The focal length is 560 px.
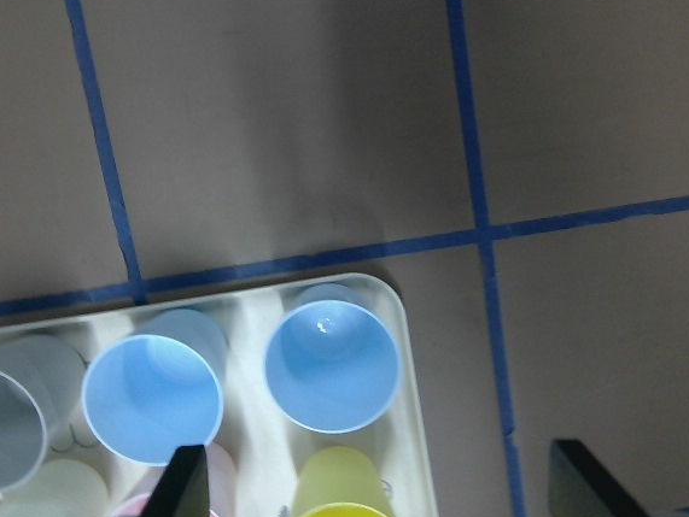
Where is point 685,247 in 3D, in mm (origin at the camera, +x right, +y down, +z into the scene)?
(238, -8, 395)

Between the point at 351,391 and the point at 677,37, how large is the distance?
311mm

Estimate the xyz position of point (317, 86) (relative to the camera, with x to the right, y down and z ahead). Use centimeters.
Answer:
(-1.7, -11.2, 36.2)

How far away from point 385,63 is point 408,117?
0.038 meters

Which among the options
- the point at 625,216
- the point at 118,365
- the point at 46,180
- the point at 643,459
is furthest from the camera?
the point at 643,459

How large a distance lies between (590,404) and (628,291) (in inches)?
3.44

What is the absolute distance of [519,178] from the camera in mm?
380

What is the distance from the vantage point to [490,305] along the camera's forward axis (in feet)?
1.298

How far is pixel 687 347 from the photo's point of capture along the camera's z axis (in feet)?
1.342

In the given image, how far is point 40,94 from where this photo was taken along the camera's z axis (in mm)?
353

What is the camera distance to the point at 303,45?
0.356 metres

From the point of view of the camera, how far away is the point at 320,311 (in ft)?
1.257

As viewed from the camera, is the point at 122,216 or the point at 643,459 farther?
the point at 643,459

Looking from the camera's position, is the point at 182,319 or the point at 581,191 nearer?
the point at 182,319

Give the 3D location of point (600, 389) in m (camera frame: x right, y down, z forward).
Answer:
(0.186, 0.096, 0.412)

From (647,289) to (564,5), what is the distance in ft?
0.663

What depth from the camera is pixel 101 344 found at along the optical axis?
1.256 feet

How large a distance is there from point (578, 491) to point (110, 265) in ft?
1.081

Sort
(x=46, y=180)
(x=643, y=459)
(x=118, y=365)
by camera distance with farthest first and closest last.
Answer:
(x=643, y=459) > (x=46, y=180) > (x=118, y=365)

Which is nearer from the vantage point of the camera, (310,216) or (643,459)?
(310,216)

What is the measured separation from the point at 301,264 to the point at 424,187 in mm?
99

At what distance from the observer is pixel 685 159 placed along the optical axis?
1.256 ft

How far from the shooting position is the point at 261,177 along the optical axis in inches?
14.60
